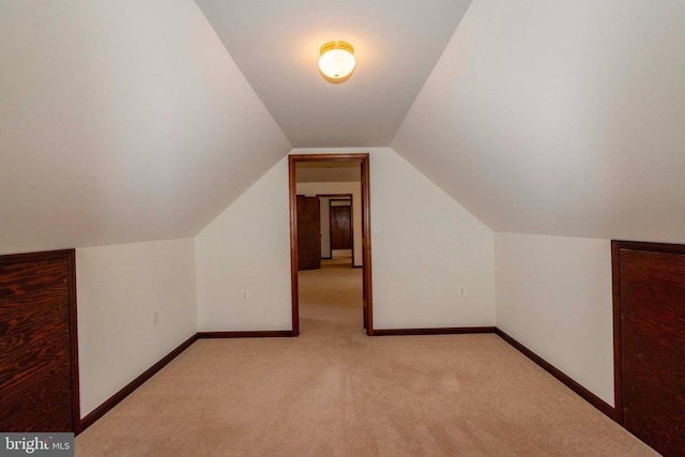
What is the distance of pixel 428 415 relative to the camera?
76.9 inches

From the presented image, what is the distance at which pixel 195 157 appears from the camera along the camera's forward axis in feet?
6.74

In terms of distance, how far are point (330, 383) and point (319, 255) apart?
236 inches

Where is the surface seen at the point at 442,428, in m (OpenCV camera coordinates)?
(0.55, 1.11, 1.83)

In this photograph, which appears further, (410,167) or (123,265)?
(410,167)

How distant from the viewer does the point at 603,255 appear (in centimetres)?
197

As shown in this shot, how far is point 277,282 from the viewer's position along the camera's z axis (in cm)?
349

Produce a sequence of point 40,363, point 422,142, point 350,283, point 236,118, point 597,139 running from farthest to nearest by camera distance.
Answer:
1. point 350,283
2. point 422,142
3. point 236,118
4. point 40,363
5. point 597,139

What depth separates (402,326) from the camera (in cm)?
343

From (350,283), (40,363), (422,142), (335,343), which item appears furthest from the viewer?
(350,283)

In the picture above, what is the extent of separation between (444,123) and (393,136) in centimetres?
94

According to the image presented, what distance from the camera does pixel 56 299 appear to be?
5.65 ft

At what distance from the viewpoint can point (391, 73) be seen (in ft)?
6.03

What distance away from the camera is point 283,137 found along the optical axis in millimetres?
2965

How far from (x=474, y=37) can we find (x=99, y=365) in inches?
106

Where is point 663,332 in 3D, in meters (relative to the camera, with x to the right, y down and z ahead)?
(1.55, 0.50, 1.60)

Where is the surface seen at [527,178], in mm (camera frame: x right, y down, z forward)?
(1070, -292, 1923)

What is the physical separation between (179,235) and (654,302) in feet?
11.1

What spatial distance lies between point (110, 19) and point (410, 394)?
7.86ft

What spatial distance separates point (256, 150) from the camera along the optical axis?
2.77m

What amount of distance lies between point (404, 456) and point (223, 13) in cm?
212

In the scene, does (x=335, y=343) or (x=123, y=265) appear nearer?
(x=123, y=265)

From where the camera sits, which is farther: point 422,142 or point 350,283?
point 350,283
